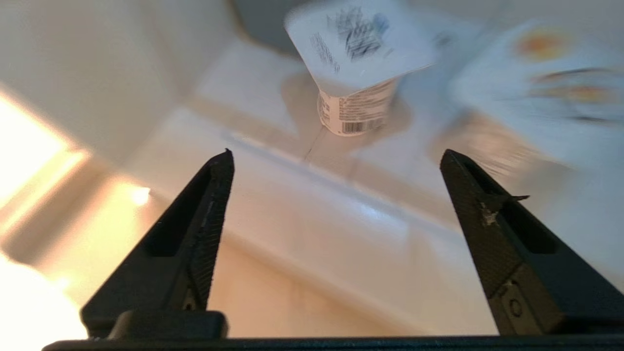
Estimate the distance between the camera and the spot at pixel (x=279, y=159).
a. 222 mm
b. 445 mm
a.
What's the camera's distance to the spot at pixel (x=62, y=45)?
a. 110 mm
b. 157 mm
c. 77 mm
b.
Can you tell me which is farther away, the spot at pixel (x=431, y=142) or the spot at pixel (x=88, y=176)?
a. the spot at pixel (x=431, y=142)
b. the spot at pixel (x=88, y=176)
b.
What distance is the spot at pixel (x=143, y=183) from the camera at?
a. 99 mm
b. 225 mm
c. 149 mm
b.
Depth to the spot at pixel (x=416, y=125), please.
a. 101 mm
b. 220 mm
b.
Please estimate how far the spot at pixel (x=143, y=183) lies from the spot at pixel (x=416, y=125).
a. 135 mm
b. 281 mm
c. 195 mm
c.
What distance is the spot at pixel (x=604, y=193) from the camera at?
a. 192 mm
b. 315 mm
a.
